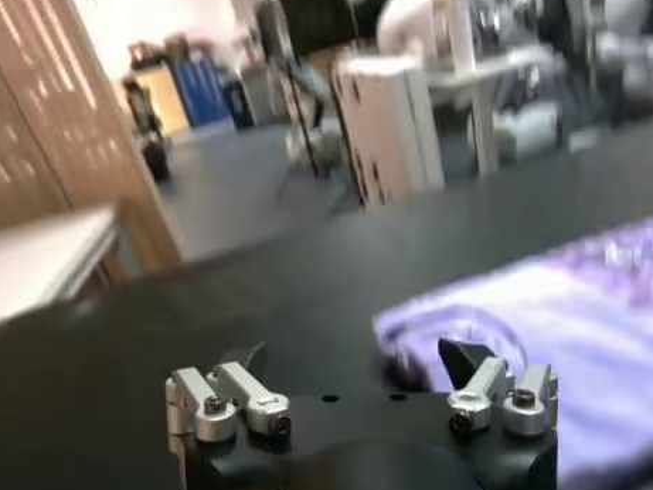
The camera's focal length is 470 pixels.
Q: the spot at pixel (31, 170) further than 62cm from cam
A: Yes
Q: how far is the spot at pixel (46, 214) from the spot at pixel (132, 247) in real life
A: ~27cm
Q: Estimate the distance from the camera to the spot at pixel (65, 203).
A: ~137cm
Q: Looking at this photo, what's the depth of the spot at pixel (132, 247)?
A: ~139cm
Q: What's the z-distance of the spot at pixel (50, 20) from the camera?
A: ~122cm
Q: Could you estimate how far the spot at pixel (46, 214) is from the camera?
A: ~137cm
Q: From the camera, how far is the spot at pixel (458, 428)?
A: ~14cm
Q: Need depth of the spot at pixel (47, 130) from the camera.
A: ~132cm
